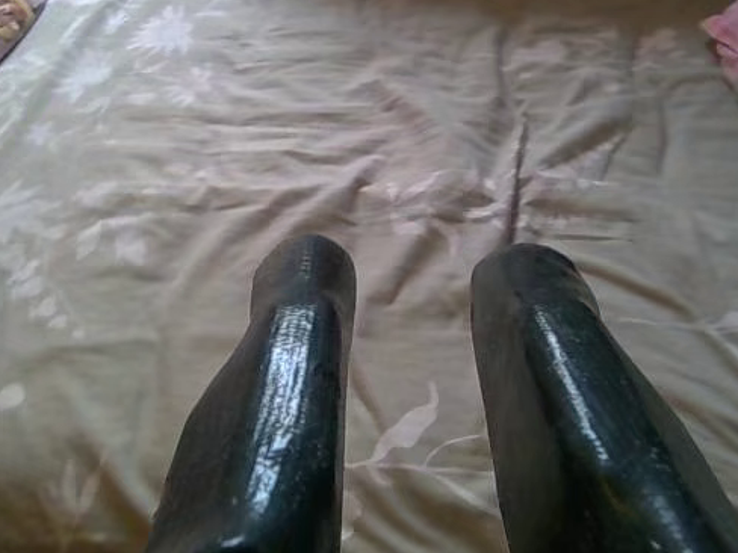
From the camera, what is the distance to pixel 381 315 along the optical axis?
47.7 centimetres

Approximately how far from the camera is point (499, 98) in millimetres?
599

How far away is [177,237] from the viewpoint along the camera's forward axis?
529 mm

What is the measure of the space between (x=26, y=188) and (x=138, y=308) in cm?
19.4

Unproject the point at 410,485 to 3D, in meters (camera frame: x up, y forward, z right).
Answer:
(-0.140, 0.412, 0.027)

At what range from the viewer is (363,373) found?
17.92 inches

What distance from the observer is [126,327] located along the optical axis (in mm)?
488

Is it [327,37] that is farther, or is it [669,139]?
[327,37]

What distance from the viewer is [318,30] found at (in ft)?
2.22

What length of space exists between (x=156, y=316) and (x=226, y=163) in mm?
165

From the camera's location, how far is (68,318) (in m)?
0.49

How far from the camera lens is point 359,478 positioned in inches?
16.50

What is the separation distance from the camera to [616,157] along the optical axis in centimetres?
54.8

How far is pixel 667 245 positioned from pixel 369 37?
38.6 cm

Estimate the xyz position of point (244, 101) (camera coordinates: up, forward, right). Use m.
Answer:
(0.182, 0.617, -0.130)

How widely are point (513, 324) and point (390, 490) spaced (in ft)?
1.19

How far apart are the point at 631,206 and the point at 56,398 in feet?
1.60

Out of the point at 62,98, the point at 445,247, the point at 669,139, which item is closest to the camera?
the point at 445,247

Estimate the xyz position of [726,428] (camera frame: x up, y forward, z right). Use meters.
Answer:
(-0.102, 0.410, 0.240)

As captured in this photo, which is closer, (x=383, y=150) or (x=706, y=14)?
(x=383, y=150)

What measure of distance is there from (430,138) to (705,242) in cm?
25.4

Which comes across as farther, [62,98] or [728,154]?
[62,98]

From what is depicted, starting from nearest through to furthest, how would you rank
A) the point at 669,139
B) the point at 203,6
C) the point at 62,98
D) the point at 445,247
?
1. the point at 445,247
2. the point at 669,139
3. the point at 62,98
4. the point at 203,6
